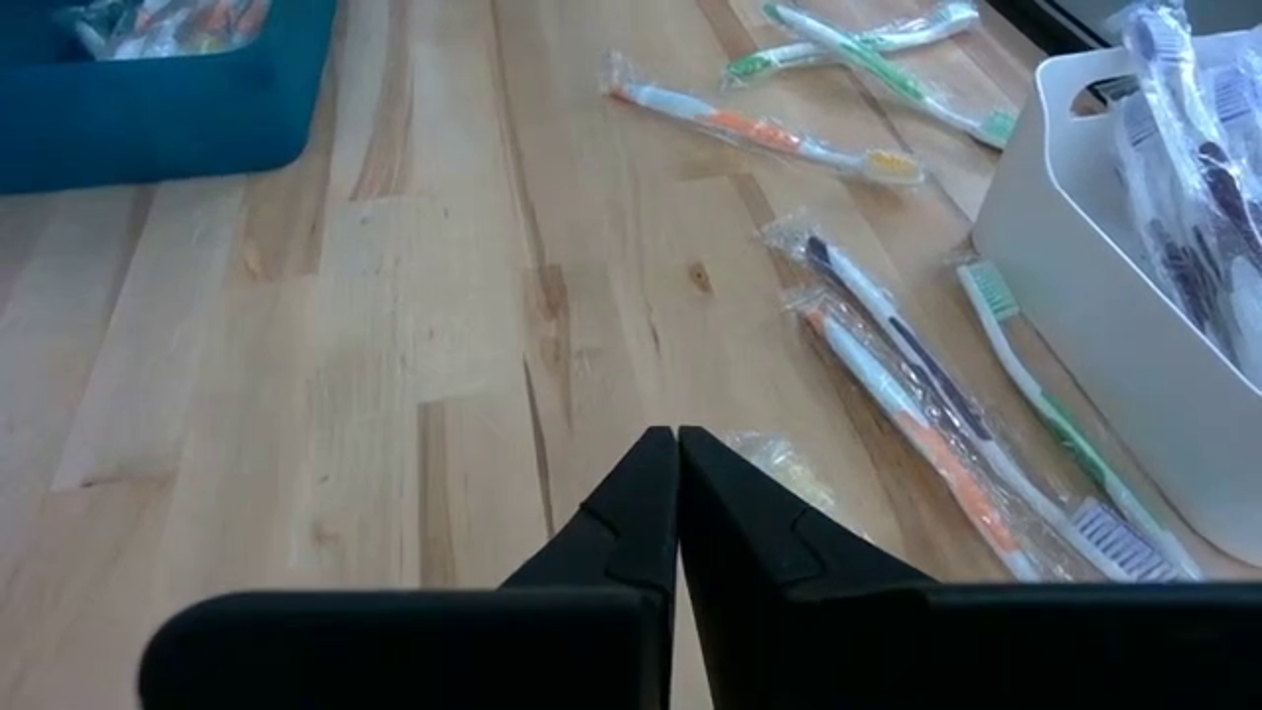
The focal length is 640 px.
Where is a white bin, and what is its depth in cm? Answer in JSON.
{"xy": [1176, 401], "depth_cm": 21.5}
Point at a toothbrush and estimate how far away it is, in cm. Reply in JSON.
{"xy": [992, 127], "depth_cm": 35.0}
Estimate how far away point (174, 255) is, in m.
0.30
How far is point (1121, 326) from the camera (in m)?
0.23
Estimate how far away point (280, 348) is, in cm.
26.8
